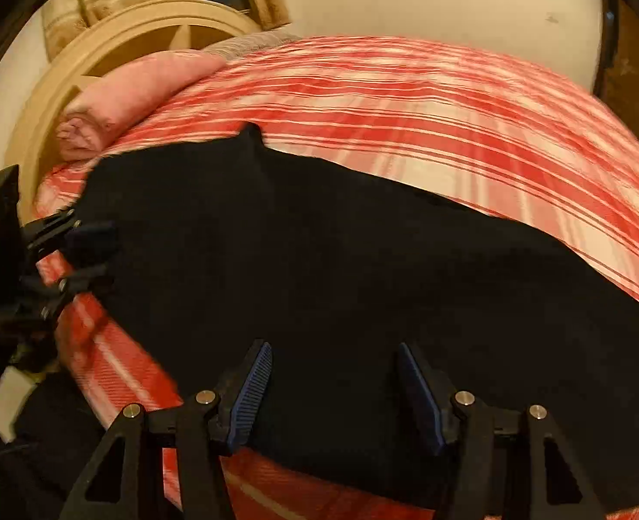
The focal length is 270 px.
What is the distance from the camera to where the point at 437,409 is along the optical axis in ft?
0.216

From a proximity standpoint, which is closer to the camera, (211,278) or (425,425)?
(425,425)

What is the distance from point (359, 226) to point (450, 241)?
58 mm

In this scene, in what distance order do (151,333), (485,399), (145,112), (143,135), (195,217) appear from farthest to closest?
(145,112) → (143,135) → (195,217) → (151,333) → (485,399)

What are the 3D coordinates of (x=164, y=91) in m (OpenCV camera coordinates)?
(-0.482, -0.527, 0.596)

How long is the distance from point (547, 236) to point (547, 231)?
17 mm

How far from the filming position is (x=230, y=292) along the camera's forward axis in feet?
0.516

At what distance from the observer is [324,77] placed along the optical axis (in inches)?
17.46

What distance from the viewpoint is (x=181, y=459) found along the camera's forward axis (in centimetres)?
4.5

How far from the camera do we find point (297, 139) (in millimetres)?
281

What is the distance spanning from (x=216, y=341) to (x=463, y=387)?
5.28 inches

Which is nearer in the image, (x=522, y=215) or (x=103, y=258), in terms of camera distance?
(x=522, y=215)

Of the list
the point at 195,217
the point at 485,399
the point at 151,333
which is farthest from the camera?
the point at 195,217

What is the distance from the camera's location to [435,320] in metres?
0.123

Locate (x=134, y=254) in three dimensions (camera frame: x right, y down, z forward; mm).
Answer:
(-164, -7, 195)

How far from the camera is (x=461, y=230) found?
14.9 centimetres

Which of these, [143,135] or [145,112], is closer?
[143,135]

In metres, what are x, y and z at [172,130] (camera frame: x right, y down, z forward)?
(-0.286, -0.253, 0.414)

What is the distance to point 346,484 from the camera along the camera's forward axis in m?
0.089

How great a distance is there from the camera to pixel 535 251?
0.129 metres

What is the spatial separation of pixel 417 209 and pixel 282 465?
0.562ft

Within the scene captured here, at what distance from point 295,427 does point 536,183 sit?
0.271 metres

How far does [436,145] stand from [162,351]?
0.287 m
